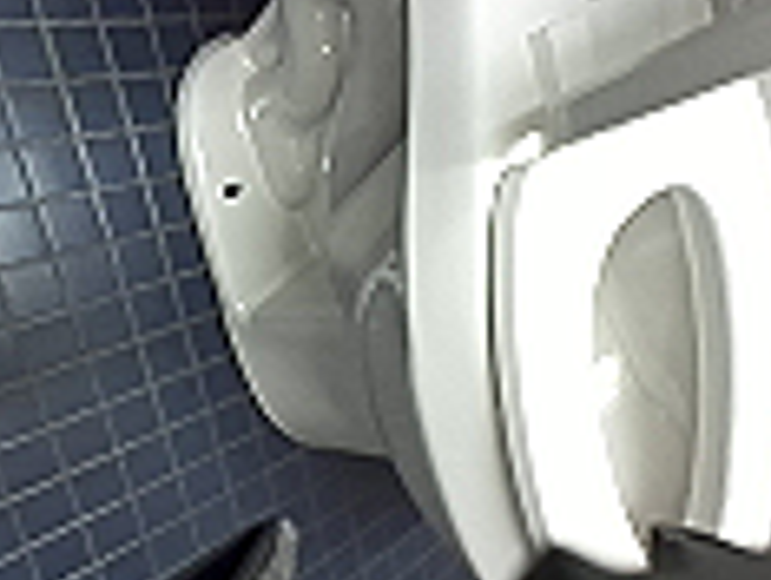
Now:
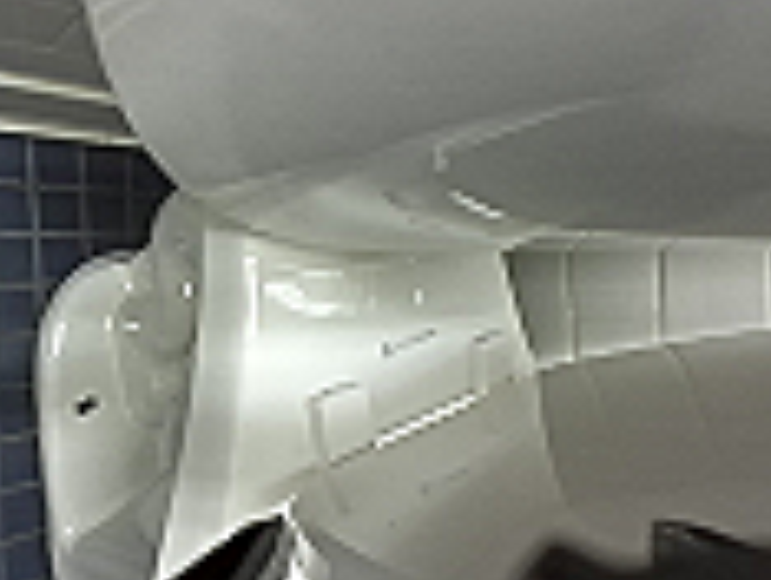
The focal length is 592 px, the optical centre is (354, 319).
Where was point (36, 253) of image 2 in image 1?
[155, 43]
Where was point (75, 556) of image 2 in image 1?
[253, 326]
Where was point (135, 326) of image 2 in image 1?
[264, 102]
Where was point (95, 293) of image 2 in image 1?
[219, 74]
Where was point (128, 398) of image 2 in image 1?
[268, 184]
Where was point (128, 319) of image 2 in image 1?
[255, 99]
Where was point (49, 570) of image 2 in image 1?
[227, 348]
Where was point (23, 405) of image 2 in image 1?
[176, 193]
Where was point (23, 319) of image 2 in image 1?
[158, 111]
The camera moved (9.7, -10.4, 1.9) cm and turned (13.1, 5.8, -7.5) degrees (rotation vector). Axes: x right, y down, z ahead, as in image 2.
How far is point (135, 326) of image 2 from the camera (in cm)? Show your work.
Match in image 1: (264, 102)
Lens distortion: small
With the camera's turn undone = (264, 102) rotated by (-13.1, -5.8, 7.5) degrees = (228, 230)
Disparity in y = 230 - 326 = -96 px
Pixels from centre = 230 - 319 = -89 px
Depth = (focal length · move down - pixels from centre · move ahead) / disparity = (592 · (-10.4) - (-89) · 1.9) / (-96) = (-6156.8 - (-169.1)) / (-96) = -5987.7 / (-96) = 62.4 cm
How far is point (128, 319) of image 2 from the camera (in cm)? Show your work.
Match in image 1: (255, 99)
Lens distortion: small
With the camera's turn undone = (255, 99) rotated by (-13.1, -5.8, 7.5) degrees = (220, 226)
Disparity in y = 226 - 319 = -93 px
Pixels from centre = 226 - 319 = -93 px
Depth = (focal length · move down - pixels from centre · move ahead) / disparity = (592 · (-10.4) - (-93) · 1.9) / (-93) = (-6156.8 - (-176.7)) / (-93) = -5980.1 / (-93) = 64.3 cm
